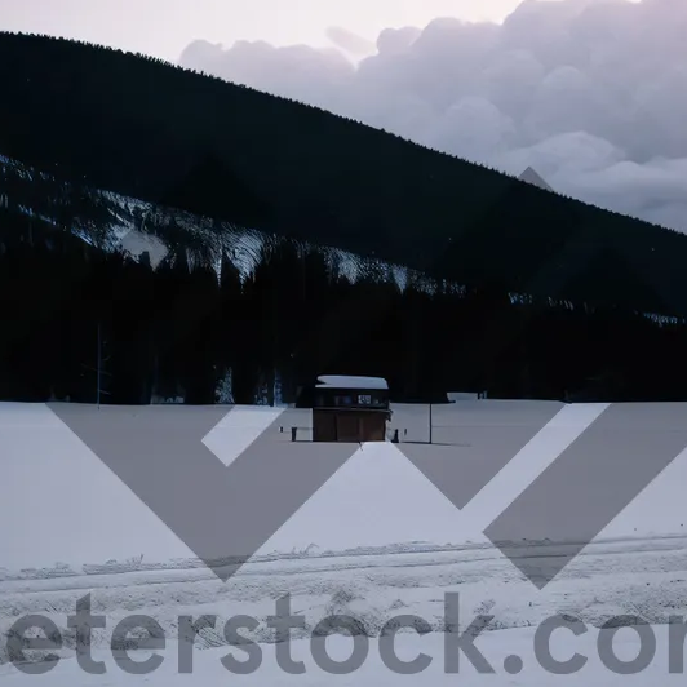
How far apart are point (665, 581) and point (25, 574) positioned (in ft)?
33.3

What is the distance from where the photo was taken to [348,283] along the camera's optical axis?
257 ft

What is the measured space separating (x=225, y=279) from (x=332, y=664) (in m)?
64.8

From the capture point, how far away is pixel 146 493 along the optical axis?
25.5 metres

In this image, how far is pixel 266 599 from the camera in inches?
543

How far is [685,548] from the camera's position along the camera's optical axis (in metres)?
18.1

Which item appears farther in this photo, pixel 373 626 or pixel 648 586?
pixel 648 586

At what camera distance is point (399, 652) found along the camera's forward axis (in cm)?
1117

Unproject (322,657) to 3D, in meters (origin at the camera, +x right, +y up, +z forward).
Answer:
(-0.24, -3.62, 10.98)

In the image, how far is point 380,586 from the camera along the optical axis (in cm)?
1461

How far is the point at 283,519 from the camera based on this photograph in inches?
847

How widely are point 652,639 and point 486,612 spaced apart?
2330 millimetres

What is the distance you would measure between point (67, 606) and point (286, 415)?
43.8m

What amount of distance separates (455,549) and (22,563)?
7.66 meters

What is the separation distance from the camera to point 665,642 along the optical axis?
37.8 feet

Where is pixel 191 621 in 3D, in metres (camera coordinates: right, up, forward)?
(-1.94, -3.59, 12.37)

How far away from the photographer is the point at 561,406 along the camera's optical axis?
2697 inches

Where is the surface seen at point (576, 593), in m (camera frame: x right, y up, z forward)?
(3.49, -3.76, 14.27)

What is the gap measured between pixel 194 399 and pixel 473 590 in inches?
2024
